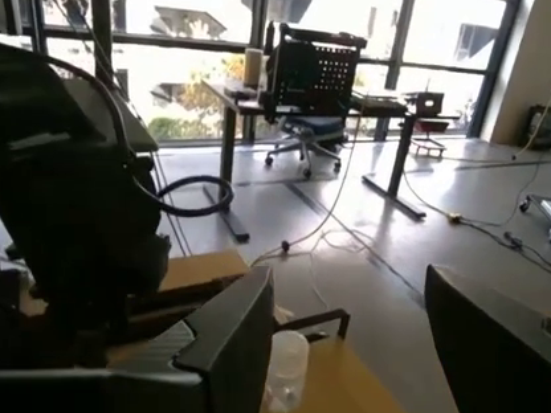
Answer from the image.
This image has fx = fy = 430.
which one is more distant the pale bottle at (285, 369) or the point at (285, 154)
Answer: The point at (285, 154).
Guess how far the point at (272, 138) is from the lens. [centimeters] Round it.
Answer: Approx. 375cm.
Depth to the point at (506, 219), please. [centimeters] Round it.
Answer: Approx. 307cm.
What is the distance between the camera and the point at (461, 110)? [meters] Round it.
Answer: Approx. 4.80m.
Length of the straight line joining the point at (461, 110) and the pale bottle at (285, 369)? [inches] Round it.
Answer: Approx. 202in.
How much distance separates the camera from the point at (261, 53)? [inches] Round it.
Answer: Approx. 103in.
